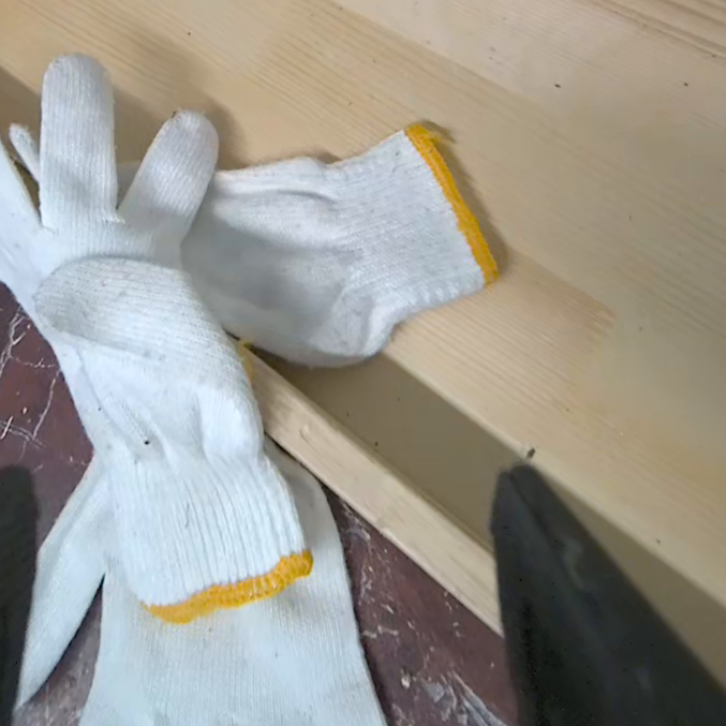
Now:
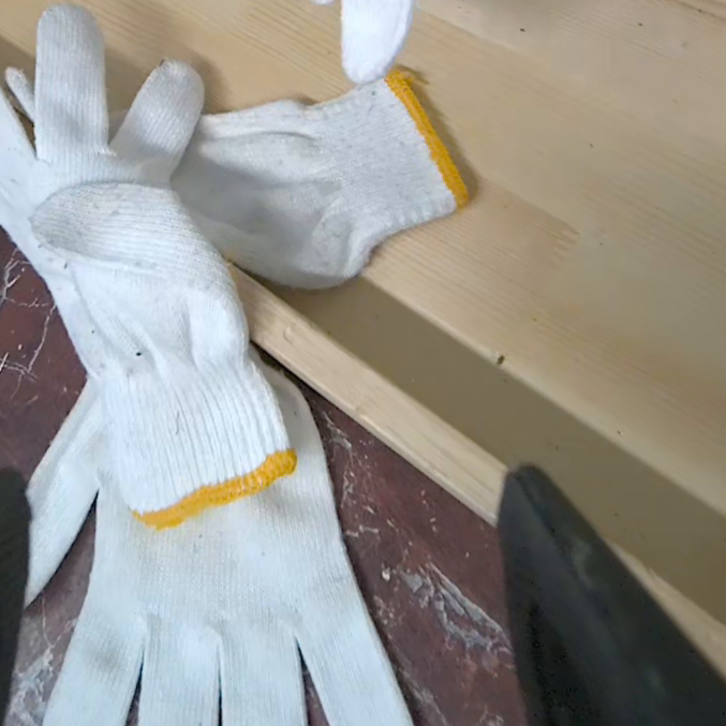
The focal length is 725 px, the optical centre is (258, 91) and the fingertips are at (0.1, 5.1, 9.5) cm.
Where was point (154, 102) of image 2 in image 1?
[166, 159]
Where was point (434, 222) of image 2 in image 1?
[461, 299]
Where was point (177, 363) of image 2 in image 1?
[187, 455]
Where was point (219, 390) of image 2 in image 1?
[231, 484]
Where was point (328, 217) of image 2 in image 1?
[348, 291]
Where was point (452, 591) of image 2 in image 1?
[476, 704]
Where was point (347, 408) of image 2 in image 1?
[368, 517]
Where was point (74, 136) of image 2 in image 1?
[80, 201]
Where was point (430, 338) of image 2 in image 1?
[456, 426]
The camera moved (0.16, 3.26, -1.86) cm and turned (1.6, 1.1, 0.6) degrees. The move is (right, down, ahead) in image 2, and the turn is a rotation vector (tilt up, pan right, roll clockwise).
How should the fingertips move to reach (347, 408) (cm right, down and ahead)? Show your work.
Same point in image 1: (368, 517)
Lens distortion: small
Without the rotation = (368, 517) rotated by (-1.6, -1.1, -0.6) degrees = (360, 542)
Parallax in y = 542 − 408 = 134 px
Pixels from centre = 542 − 91 = 451 px
Depth = (focal length × move down − pixels from centre × move ahead) / parallax = (725 × 3.26 − 451 × (-1.86)) / 134 = (2363.5 − (-838.86)) / 134 = 3202.36 / 134 = 23.9 cm
Right of the camera ≈ 3.0 cm
Down from the camera ≈ 9.8 cm
From the fingertips = (right, down, depth) − fingertips = (3.0, 9.8, 23.9) − (0.1, 5.1, 9.5) = (2.9, 4.7, 14.4) cm
If I closed now, would that point be between the fingertips? no
